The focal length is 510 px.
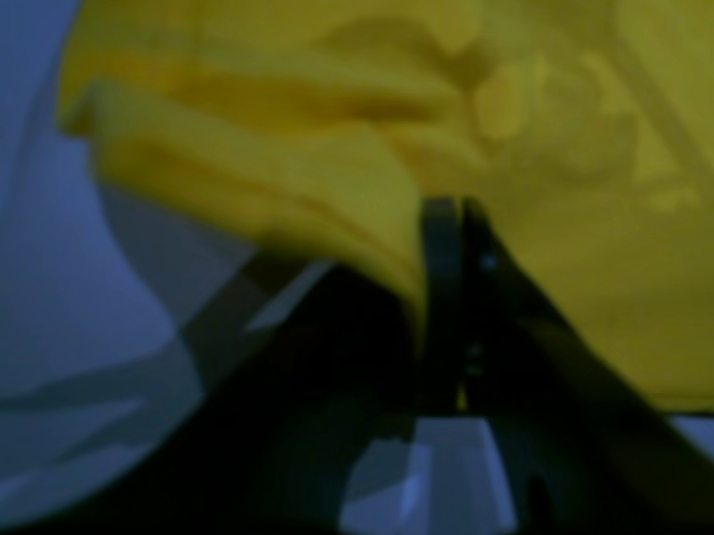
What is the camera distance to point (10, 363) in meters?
0.102

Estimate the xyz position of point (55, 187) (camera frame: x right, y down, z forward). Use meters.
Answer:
(-0.058, -0.016, 0.108)

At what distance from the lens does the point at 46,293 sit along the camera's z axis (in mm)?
105

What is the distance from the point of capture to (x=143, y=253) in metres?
0.109

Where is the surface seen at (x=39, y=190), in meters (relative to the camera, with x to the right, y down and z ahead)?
(-0.060, -0.015, 0.108)

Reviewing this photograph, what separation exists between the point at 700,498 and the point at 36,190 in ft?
0.390

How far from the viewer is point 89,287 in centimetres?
10.7

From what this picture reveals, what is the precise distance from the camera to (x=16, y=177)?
10.7cm

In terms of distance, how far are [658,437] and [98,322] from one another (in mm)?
98

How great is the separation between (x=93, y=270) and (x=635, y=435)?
0.099 meters

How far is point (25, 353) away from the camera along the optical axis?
10.3 cm

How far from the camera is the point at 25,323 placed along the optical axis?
0.341 ft

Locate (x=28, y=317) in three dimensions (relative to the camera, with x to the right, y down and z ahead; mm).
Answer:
(-60, 9, 104)

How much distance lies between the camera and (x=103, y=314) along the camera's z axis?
0.106 meters

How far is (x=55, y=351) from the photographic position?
0.104 metres
